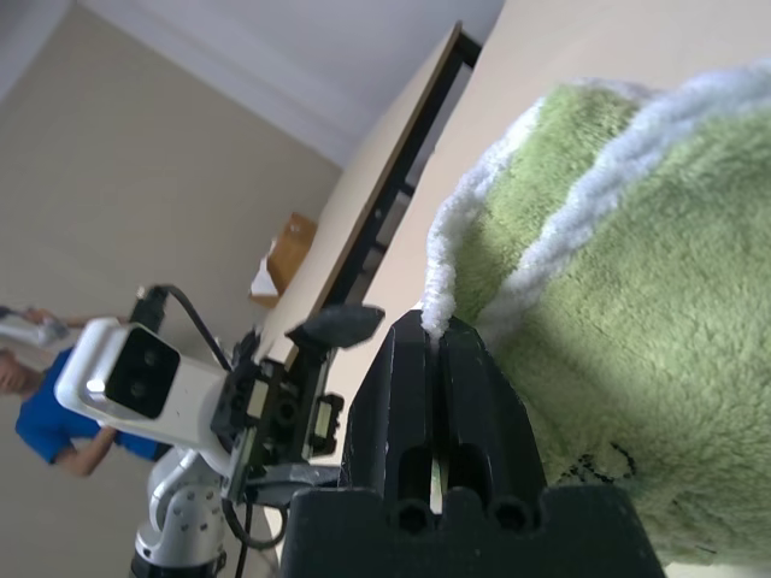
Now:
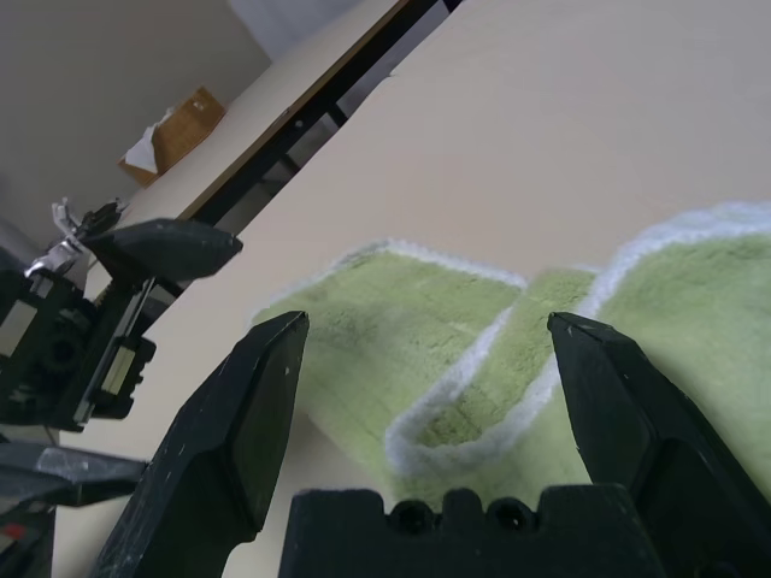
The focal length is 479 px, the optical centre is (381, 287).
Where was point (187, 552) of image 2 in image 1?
on the gripper
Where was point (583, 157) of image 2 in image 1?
hidden
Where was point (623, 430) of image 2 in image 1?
on the gripper
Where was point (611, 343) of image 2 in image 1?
on the gripper
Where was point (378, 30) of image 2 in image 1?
[422, 111]
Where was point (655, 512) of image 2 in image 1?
on the gripper
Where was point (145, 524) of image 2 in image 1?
on the gripper
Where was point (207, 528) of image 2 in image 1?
on the gripper
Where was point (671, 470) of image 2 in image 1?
on the gripper
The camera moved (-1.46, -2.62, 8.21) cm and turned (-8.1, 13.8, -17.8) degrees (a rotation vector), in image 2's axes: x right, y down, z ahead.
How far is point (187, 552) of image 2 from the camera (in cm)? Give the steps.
In image 1: it moves with the camera, so can't triangulate
Depth ≈ 7.0 cm
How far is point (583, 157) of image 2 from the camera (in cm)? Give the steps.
In image 1: hidden, so can't triangulate
Depth ≈ 28.3 cm
